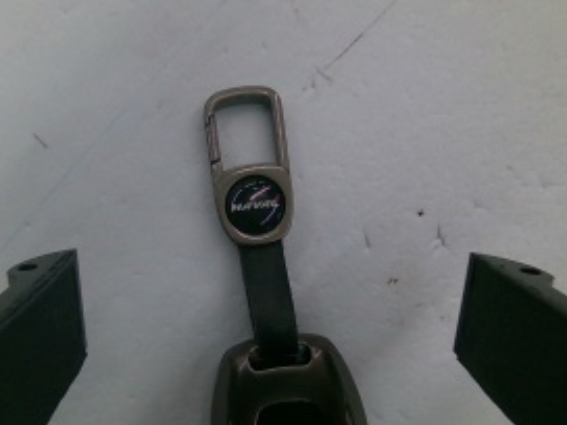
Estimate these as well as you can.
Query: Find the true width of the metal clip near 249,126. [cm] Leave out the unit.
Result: 2.1
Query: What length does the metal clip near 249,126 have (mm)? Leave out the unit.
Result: 42
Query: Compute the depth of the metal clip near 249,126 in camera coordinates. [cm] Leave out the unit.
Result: 12.6
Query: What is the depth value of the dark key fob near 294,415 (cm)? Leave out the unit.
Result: 11.0
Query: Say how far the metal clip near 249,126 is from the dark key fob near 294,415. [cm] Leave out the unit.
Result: 7.7
